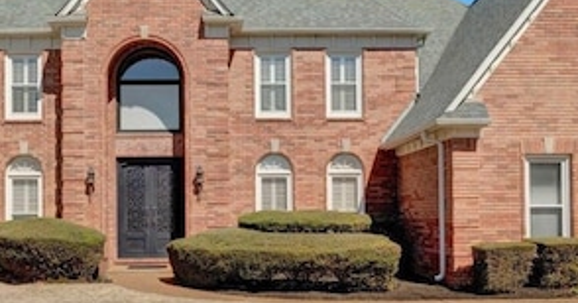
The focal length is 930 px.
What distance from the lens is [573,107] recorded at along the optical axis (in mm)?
17797

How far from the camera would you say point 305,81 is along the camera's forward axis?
928 inches

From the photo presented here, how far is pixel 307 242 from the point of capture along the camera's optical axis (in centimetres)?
1717

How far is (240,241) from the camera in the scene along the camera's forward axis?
17.5 meters

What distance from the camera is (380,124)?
23488 mm

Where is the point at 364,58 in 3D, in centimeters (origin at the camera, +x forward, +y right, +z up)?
(2358, 194, 239)

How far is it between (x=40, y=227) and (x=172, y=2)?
250 inches

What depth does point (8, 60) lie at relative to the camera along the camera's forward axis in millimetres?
23726

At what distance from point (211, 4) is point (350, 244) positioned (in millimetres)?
8053

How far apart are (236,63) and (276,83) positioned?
112cm

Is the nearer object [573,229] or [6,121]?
[573,229]

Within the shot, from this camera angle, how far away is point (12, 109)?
2380 cm

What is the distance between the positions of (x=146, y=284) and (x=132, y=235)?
17.0 ft

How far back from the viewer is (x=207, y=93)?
22481 mm

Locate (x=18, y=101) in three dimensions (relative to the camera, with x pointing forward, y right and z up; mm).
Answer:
(23816, -6856, 1283)

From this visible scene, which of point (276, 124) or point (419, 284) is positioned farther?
point (276, 124)

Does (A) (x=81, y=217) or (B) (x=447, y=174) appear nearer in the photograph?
(B) (x=447, y=174)

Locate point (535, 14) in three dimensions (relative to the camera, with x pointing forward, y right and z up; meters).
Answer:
(17.81, 4.82, 2.67)

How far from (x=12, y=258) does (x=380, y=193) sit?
29.8ft

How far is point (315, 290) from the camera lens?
17.1 metres

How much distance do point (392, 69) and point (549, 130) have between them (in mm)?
6481
